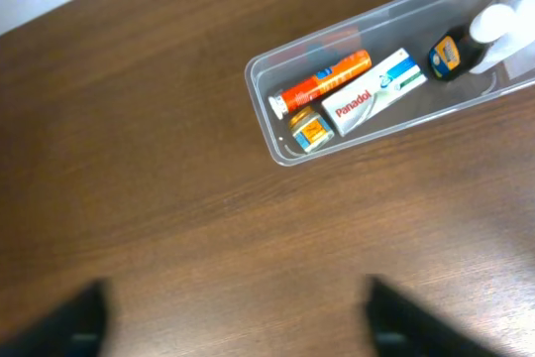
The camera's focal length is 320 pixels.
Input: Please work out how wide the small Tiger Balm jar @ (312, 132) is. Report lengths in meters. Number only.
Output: 0.044
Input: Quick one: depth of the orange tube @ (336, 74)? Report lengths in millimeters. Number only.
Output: 420
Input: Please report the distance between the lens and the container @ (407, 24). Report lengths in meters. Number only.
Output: 0.401
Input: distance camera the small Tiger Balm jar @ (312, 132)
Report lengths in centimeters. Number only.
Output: 41.9
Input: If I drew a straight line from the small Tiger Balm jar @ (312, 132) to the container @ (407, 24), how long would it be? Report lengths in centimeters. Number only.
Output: 17.9
